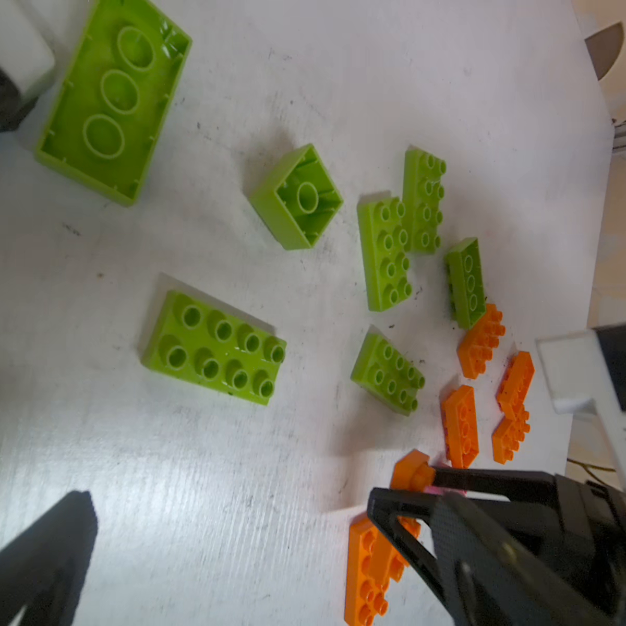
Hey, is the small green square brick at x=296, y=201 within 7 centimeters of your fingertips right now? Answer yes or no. no
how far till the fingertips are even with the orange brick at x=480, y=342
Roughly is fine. 8 inches or so.
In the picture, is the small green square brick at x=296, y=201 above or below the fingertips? The small green square brick at x=296, y=201 appears above the fingertips in the picture.
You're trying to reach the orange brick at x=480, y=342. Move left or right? Pretty sure it's right.
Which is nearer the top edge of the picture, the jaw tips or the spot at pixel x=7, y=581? The jaw tips are nearer the top of the picture than the spot at pixel x=7, y=581.
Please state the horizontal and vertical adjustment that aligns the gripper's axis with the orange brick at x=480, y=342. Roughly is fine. Move the gripper 7 inches right and 3 inches down.
